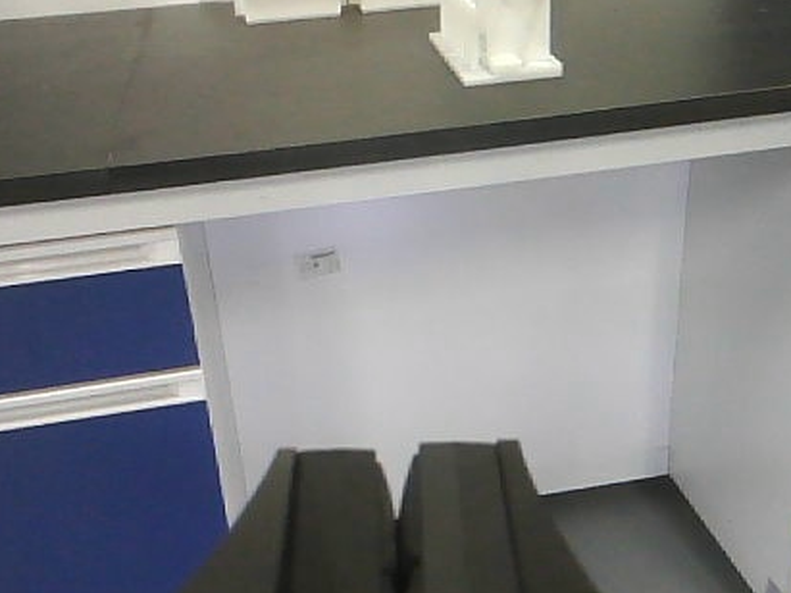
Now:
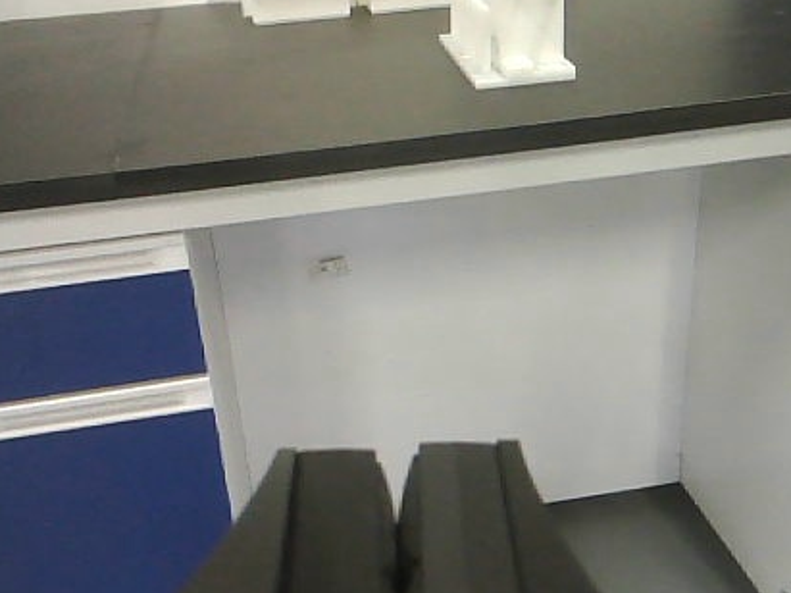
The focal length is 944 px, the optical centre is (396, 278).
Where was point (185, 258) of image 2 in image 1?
[178, 253]
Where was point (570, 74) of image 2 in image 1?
[557, 70]
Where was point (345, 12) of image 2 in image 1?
[336, 11]
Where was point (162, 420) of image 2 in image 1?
[156, 412]
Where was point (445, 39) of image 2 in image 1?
[435, 37]
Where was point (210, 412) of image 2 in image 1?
[203, 405]
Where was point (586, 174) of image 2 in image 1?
[572, 168]
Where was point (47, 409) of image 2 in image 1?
[41, 401]
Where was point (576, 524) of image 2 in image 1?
[568, 516]
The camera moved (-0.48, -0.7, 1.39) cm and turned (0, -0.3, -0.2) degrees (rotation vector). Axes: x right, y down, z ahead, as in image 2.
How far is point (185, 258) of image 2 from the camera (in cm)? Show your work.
Match in image 1: (178, 253)
Lens distortion: small
Without the rotation = (178, 253) rotated by (0, 0.3, 0.2) degrees = (183, 252)
Disparity in y = 252 − 258 = -6 px, too small to triangulate
Depth by eye ≈ 84.0 cm
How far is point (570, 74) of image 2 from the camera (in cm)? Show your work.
Match in image 1: (557, 70)
Lens distortion: small
Without the rotation = (557, 70) rotated by (0, 0.3, 0.2) degrees = (563, 70)
Disparity in x = 563 − 570 = -7 px, too small to triangulate
Depth by eye ≈ 93.2 cm
